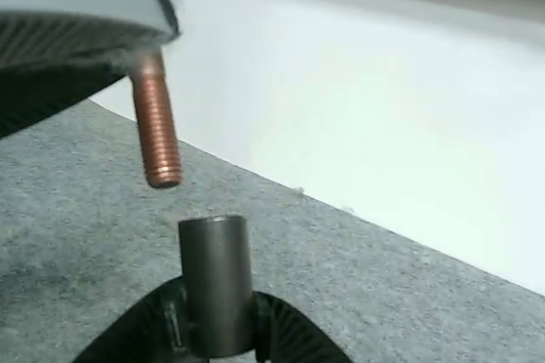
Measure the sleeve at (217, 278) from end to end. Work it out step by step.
True size ≈ 3.8 cm
Edge pixels: (211, 217), (225, 356)
Size in the image = √((225 - 211)² + (356 - 217)²) = 140 px
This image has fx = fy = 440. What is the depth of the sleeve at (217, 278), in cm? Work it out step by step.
Depth = focal length × true size / size in the image = 440 × 3.8 / 140 = 11.9 cm
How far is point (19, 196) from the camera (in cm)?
41.4
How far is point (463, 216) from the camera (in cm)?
43.5
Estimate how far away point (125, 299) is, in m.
0.316
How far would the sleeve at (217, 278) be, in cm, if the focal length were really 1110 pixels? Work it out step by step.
Depth = focal length × true size / size in the image = 1110 × 3.8 / 140 = 30.1 cm
